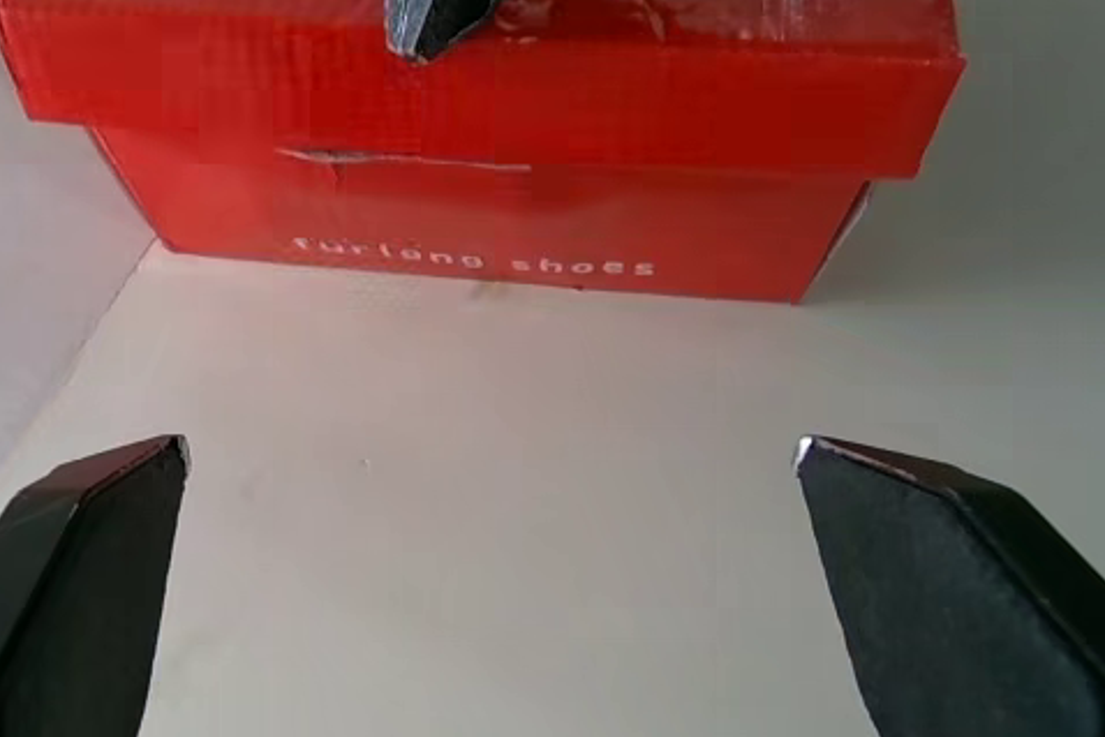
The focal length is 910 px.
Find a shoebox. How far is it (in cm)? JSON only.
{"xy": [727, 51], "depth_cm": 16.9}
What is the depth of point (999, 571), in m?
0.069
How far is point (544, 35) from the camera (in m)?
0.171
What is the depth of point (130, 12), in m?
0.184
